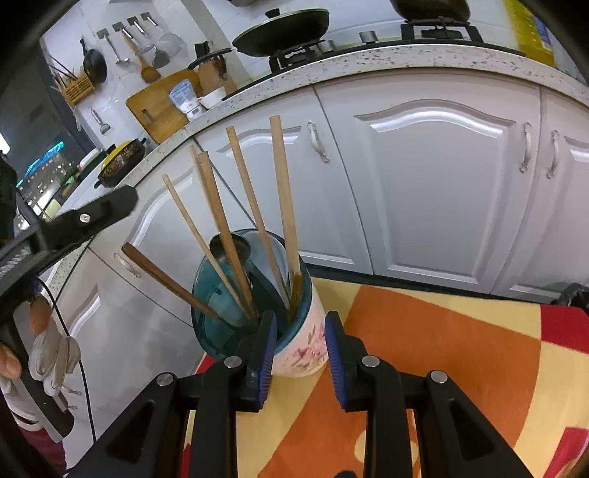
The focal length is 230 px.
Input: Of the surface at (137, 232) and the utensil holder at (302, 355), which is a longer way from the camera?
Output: The surface at (137, 232)
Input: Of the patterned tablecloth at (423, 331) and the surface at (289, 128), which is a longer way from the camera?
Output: The surface at (289, 128)
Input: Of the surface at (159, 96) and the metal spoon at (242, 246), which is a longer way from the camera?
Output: The surface at (159, 96)
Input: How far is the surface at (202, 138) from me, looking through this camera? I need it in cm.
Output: 59.4 centimetres
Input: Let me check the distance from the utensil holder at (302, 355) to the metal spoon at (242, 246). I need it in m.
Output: 0.115 metres
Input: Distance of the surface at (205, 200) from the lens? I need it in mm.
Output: 704 millimetres
